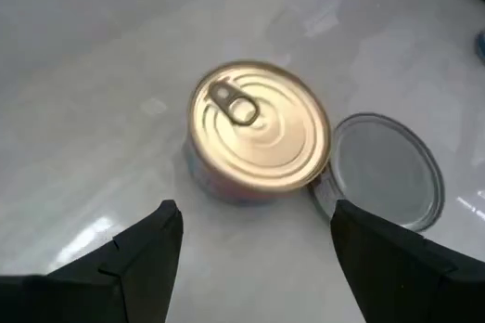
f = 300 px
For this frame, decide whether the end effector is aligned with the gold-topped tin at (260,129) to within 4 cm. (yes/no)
Yes.
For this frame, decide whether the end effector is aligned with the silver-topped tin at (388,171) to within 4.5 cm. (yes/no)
No.
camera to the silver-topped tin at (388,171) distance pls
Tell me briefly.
The depth of the silver-topped tin at (388,171) is 19.0 cm.
